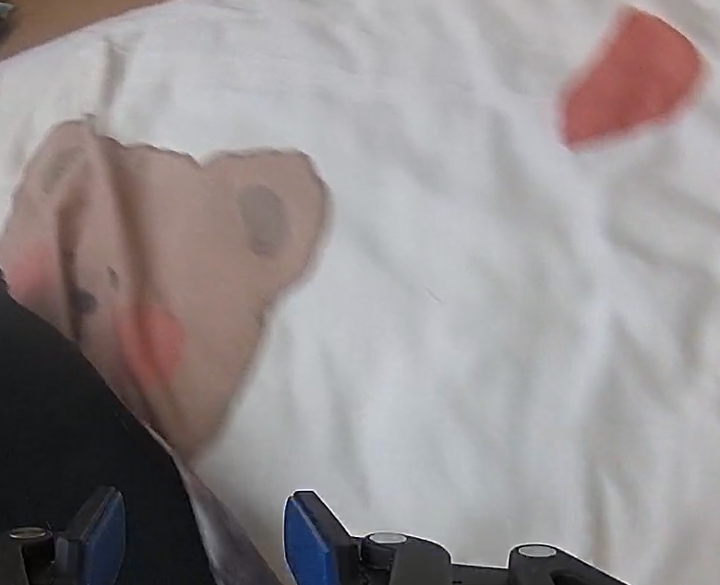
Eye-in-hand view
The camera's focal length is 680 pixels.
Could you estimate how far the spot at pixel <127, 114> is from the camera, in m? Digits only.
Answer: 0.349
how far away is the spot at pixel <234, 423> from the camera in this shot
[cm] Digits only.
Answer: 23.8
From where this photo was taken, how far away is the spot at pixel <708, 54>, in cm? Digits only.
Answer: 24.8
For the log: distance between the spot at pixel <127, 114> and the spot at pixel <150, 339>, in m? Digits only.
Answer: 0.148
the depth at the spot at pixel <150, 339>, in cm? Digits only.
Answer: 26.6
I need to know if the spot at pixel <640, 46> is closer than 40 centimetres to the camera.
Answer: yes
